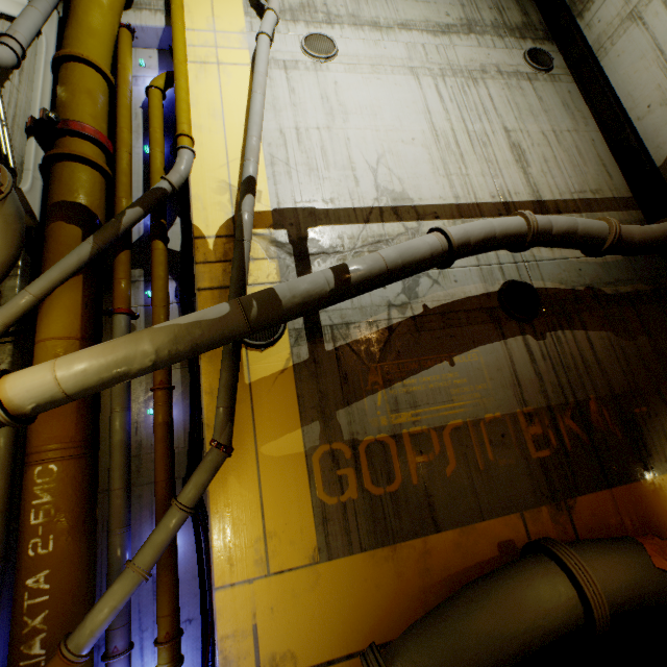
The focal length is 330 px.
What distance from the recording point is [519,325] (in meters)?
5.96

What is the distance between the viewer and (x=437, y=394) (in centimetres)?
531

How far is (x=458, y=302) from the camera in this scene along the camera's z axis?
5.90 m

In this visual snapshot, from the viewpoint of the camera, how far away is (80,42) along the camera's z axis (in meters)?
6.01

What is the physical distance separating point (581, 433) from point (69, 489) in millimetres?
7410

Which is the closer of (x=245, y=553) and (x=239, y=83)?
(x=245, y=553)

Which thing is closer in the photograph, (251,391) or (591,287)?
(251,391)

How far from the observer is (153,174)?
5.77m

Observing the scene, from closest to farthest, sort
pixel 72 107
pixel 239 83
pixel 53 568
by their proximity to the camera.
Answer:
pixel 53 568
pixel 72 107
pixel 239 83

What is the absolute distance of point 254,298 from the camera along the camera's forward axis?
4043 millimetres

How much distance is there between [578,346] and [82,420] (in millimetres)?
7919

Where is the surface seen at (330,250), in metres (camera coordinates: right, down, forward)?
(-0.05, -1.45, 5.82)

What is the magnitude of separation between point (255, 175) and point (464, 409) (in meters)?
5.08

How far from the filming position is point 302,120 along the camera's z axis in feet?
21.8

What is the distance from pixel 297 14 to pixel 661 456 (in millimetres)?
11478

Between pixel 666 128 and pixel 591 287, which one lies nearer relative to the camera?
pixel 591 287

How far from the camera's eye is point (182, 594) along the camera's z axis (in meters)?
4.37

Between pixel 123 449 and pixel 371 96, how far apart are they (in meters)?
8.04

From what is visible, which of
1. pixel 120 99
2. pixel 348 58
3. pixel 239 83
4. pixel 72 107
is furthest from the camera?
pixel 348 58

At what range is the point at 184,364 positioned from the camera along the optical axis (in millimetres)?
5273

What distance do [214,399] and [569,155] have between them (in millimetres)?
9107

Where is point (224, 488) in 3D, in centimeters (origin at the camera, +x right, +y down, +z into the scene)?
(-145, 206, 443)

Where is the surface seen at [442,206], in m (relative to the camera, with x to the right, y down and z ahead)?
(2.13, -2.48, 6.53)
